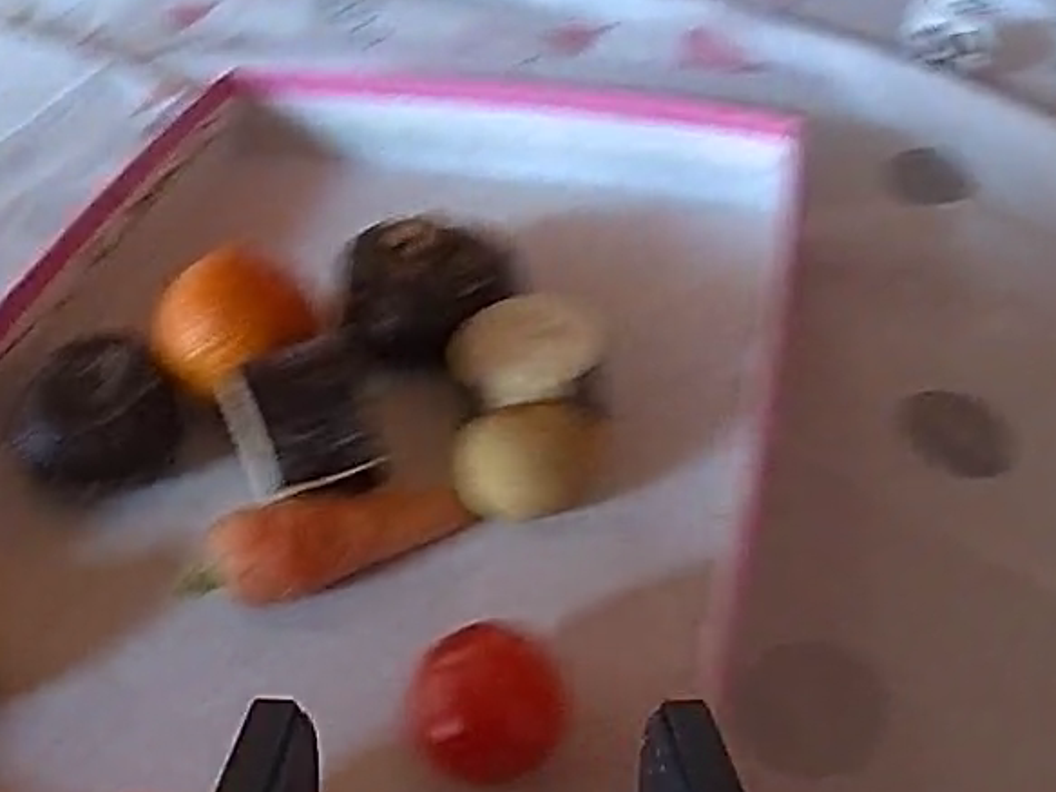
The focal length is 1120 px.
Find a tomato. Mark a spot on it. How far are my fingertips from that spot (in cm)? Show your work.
Where the fingertips would meet: at (482, 740), depth ≈ 12.9 cm
Tomato: at (488, 702), depth ≈ 18.6 cm
Forward = object depth − fingertip depth = 18.6 − 12.9 = 5.7 cm
Right of the fingertips ≈ 0.1 cm
Down from the fingertips ≈ 0.9 cm
Straight-line distance = √(forward² + right² + down²) = √(5.7² + 0.1² + 0.9²) = 5.8 cm
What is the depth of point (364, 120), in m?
0.346
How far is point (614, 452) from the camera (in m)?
0.256
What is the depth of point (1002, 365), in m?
0.273
